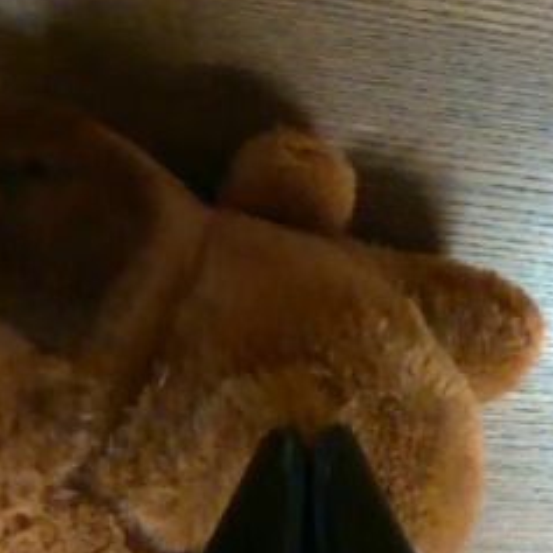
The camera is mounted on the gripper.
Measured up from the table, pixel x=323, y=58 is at 0.0 centimetres.
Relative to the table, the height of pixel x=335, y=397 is 5.2 centimetres.
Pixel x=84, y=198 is 3.3 centimetres above the table.
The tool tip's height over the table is 6.1 centimetres.
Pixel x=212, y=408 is 5.3 centimetres above the table.
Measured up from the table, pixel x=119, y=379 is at 4.9 centimetres.
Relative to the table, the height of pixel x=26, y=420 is 5.4 centimetres.
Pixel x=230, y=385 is 5.1 centimetres above the table.
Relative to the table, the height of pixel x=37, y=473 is 5.7 centimetres.
